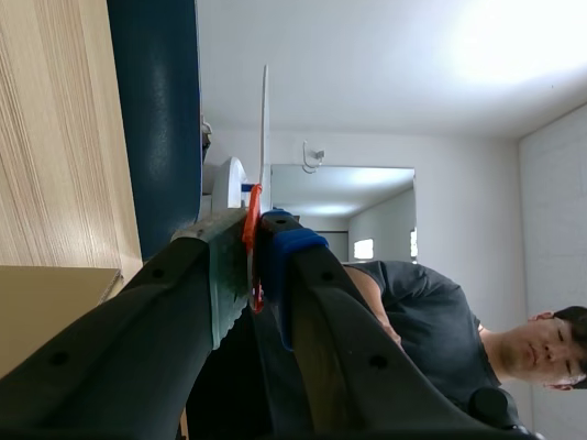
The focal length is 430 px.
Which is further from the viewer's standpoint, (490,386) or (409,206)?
(409,206)

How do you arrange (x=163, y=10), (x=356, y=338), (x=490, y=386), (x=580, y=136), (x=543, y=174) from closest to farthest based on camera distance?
(x=356, y=338) → (x=163, y=10) → (x=490, y=386) → (x=580, y=136) → (x=543, y=174)

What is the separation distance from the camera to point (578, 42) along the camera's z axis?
1747mm

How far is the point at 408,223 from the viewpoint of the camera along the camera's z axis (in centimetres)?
287.4

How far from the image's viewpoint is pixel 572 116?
7.823 ft

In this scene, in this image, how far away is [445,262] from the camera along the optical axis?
9.060 ft

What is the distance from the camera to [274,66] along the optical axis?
79.64 inches

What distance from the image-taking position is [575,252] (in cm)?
233.2

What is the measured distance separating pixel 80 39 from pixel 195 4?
203mm

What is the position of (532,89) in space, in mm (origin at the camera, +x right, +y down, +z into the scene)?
(1226, -668, 2166)

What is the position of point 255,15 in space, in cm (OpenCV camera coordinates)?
(-14.5, -78.4, 163.8)

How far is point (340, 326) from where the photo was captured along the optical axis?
73mm

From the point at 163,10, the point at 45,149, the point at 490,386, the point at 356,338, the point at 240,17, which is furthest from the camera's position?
the point at 240,17

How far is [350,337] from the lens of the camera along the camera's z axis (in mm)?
71

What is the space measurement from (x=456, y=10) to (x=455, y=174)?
1.418m

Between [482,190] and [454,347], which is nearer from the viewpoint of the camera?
[454,347]

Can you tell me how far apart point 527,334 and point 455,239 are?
5.929 feet

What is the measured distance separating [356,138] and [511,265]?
1.299 meters

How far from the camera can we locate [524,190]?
278.0 cm

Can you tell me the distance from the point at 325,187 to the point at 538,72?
4.869 feet

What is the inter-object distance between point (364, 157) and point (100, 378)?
2832 millimetres

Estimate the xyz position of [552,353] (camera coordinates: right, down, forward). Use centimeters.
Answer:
(60.4, 31.2, 99.0)

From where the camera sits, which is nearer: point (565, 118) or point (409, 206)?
point (565, 118)
